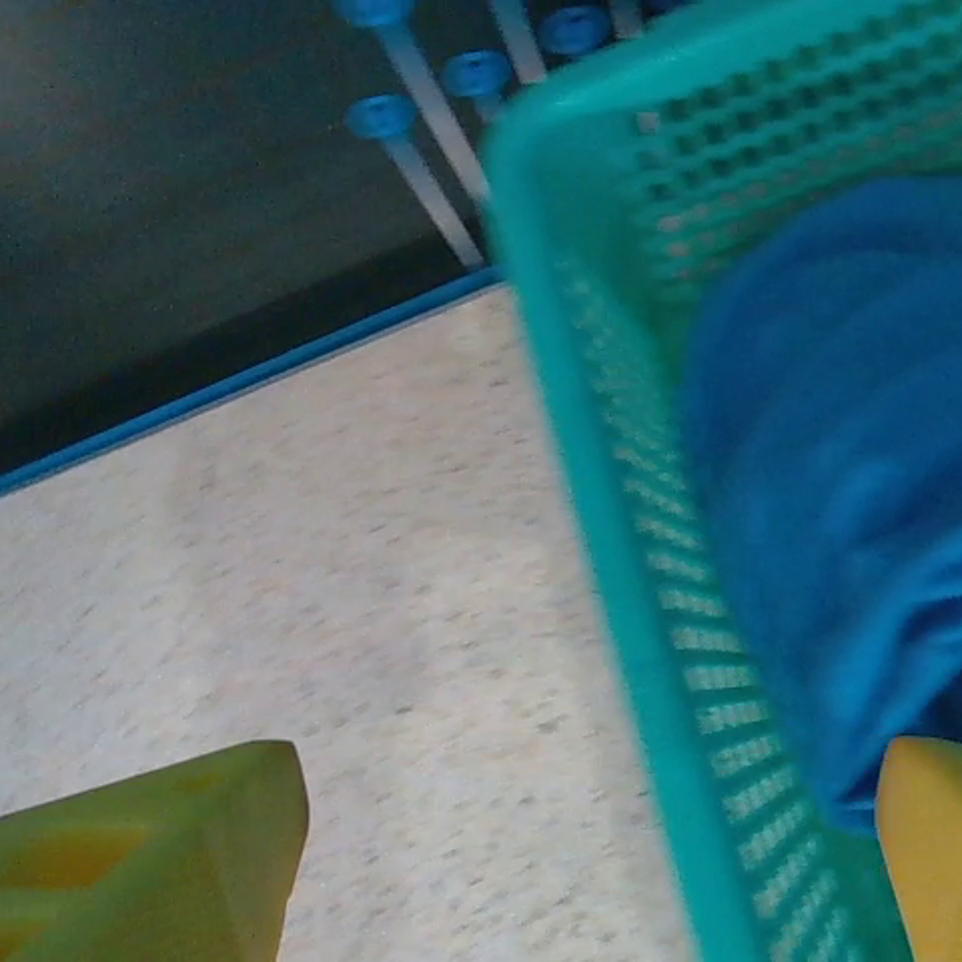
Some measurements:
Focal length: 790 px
the inside-out t-shirt seen at 936,461 left-right relation to gripper: right
the inside-out t-shirt seen at 936,461 distance along gripper axis: 4 inches
